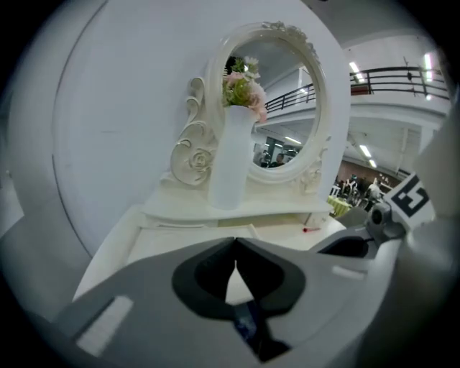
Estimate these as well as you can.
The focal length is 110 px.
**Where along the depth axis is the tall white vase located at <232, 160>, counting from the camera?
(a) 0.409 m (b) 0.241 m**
b

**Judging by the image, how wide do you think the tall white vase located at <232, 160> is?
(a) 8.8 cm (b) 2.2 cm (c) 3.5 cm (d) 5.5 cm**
a

